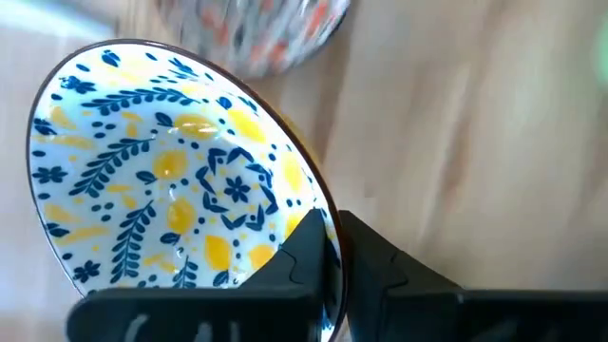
How far from the camera would you say the bowl at x=180, y=180 is? A rough figure will do.
15 cm.

Tell me the distance from the camera to point x=420, y=197. A rough figure will do.
About 24 cm from the camera.

How far does point x=354, y=298 lie from the point of view of this shot? A rough figure will do.
Depth: 8 cm.

Could you figure out which of point x=476, y=110 and point x=232, y=187 is farther away?
That's point x=476, y=110.

Seen from the camera, which is farther off, point x=460, y=73 or point x=239, y=166?
point x=460, y=73

camera to point x=148, y=143 distance pls
A rough figure will do.
I'd estimate 14 cm.

What is the direct line distance between the bowl at x=180, y=180 and point x=239, y=166? A rough figure will do.
I'd say 3 cm.

Distance from point x=476, y=110 to point x=420, y=197? A rough figure will do.
I get 8 cm.

